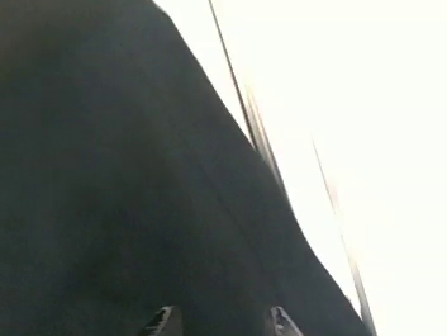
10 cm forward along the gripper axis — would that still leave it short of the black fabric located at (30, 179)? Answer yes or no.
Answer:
no
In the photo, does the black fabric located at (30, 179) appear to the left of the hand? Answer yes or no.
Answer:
yes
